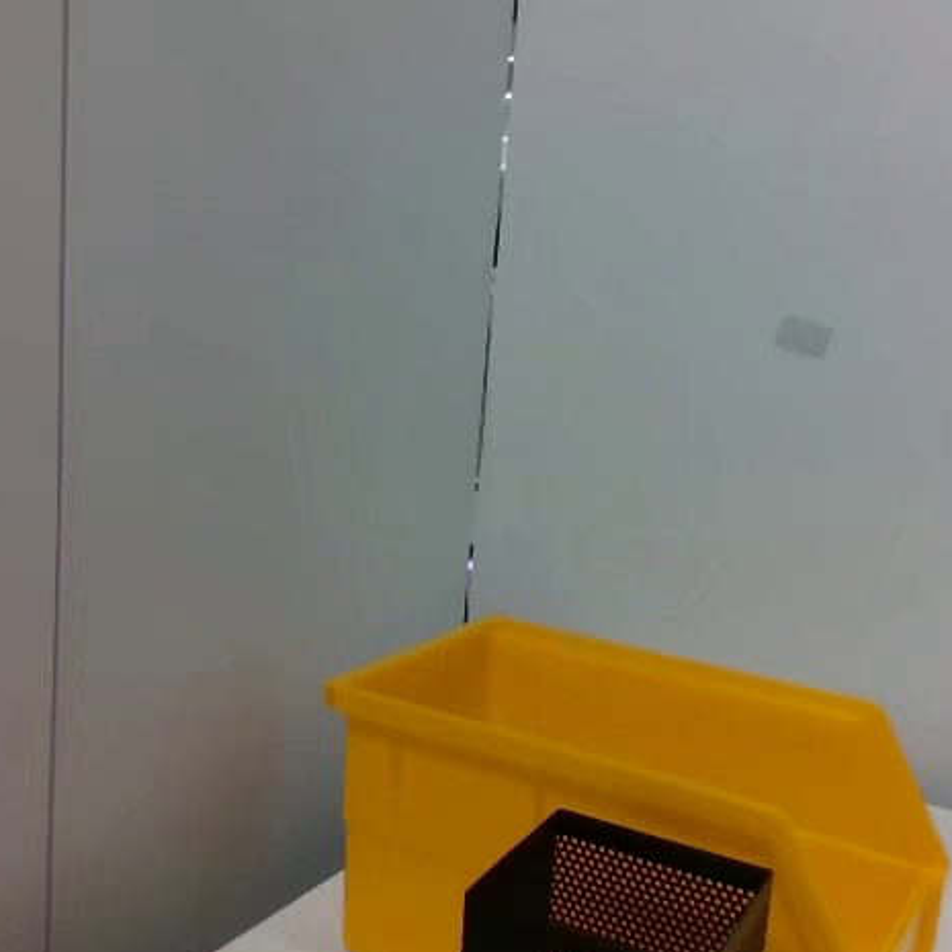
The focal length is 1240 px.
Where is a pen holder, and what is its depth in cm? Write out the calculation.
Location: (609, 912)
Edges: (465, 895), (770, 895)
Size in the image = 770 - 465 = 305 px
True size ≈ 9.0 cm
Depth = focal length * true size / size in the image = 1240 * 9.0 / 305 = 36.6 cm
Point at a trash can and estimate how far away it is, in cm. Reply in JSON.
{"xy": [621, 797], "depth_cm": 42.7}
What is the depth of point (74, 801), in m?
0.514
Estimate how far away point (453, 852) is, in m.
0.475
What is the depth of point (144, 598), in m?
0.536
